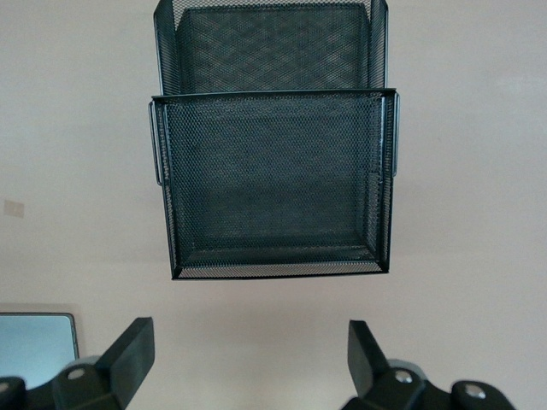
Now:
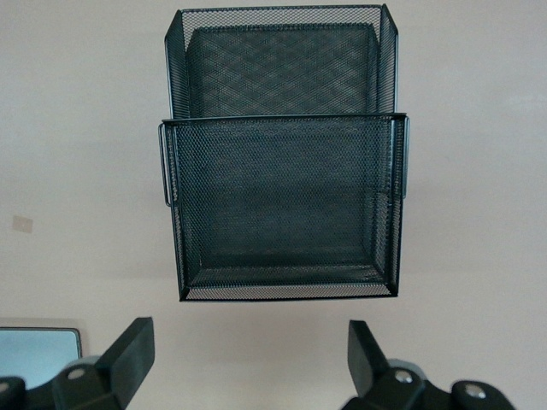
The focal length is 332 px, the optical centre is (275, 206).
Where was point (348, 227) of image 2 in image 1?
[341, 208]
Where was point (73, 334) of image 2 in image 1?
[68, 318]
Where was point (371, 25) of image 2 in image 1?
[362, 4]
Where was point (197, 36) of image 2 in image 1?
[187, 14]
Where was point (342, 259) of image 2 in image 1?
[335, 239]
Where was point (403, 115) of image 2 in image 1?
[393, 91]
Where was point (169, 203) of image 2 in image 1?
[160, 182]
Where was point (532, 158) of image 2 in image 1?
[522, 137]
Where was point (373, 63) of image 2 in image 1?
[364, 42]
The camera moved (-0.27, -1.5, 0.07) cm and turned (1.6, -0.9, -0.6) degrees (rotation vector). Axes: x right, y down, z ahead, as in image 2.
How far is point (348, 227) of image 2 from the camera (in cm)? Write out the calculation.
Same point in image 1: (341, 208)
Lens distortion: small
Without the rotation = (341, 208) rotated by (-1.6, 0.9, 0.6) degrees = (346, 218)
Parallax in y = 218 - 227 = -9 px, too small to triangulate
Depth ≈ 50.6 cm
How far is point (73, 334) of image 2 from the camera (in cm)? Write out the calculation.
Same point in image 1: (68, 318)
Lens distortion: small
Without the rotation = (68, 318) rotated by (-1.6, 0.9, 0.6) degrees = (72, 325)
Parallax in y = 325 - 334 = -9 px, too small to triangulate
Depth ≈ 53.9 cm
